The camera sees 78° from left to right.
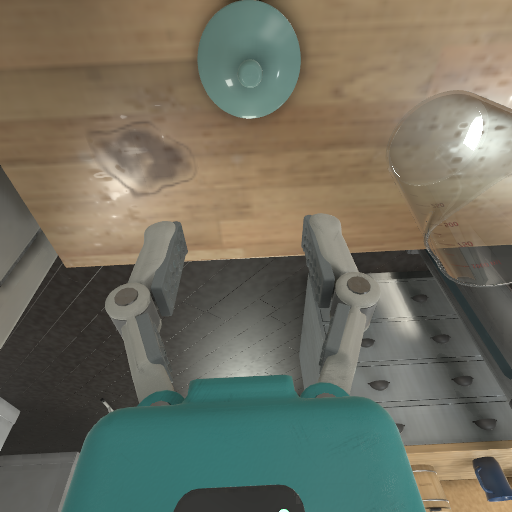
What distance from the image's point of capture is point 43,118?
296mm

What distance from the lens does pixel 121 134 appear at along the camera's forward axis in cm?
30.9

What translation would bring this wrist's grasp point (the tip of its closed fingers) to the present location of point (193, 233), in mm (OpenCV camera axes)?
(-74, -24, 277)

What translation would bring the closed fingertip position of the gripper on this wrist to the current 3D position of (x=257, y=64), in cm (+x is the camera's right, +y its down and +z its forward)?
(0.6, -14.1, 11.9)

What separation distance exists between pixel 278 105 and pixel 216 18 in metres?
0.081

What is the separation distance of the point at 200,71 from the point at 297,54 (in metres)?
0.081

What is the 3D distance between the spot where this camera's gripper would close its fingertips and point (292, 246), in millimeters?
303

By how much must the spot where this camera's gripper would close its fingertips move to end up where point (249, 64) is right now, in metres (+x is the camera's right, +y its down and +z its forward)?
(0.000, -0.140, 0.117)

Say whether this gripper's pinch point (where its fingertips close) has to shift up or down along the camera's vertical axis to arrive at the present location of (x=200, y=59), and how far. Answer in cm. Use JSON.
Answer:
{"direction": "up", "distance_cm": 15.7}

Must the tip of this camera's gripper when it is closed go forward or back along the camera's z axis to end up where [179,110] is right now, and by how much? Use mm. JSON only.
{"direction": "forward", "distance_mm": 176}

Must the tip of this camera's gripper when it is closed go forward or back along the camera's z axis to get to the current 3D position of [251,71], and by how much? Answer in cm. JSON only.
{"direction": "forward", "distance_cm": 12.0}

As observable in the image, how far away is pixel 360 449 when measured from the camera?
0.051 meters

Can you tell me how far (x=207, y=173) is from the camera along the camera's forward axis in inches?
13.42

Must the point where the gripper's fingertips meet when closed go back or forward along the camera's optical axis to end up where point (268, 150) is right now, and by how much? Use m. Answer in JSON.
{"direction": "forward", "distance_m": 0.206}

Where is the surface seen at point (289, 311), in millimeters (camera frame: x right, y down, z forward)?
(215, 356, 2027)

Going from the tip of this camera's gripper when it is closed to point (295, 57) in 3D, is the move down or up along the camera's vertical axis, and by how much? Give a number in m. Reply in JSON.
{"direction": "up", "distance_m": 0.159}

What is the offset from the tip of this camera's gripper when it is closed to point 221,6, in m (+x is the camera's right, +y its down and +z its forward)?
(-0.022, -0.189, 0.124)

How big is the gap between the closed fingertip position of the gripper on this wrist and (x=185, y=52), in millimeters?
227

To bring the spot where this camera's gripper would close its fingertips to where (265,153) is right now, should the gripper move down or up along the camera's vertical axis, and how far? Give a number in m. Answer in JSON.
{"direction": "up", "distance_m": 0.102}

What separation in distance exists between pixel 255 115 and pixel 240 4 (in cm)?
8.1
